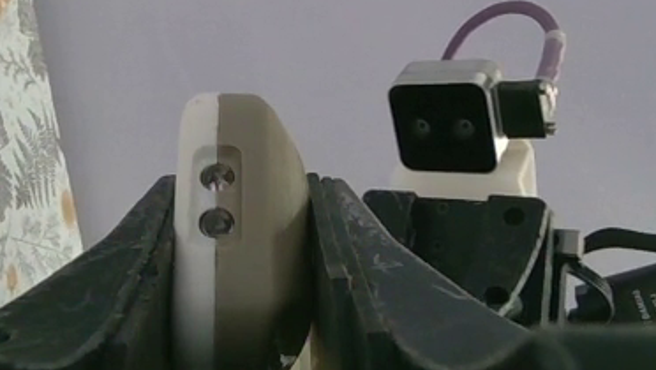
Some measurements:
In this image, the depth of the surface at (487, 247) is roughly 27.1 cm.
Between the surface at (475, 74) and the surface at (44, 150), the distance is 56.0 cm.
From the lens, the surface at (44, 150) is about 74.2 cm away.
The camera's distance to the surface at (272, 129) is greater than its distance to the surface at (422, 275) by 2.3 cm.
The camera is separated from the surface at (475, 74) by 29.8 cm.
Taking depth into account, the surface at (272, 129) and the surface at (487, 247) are 16.5 cm apart.
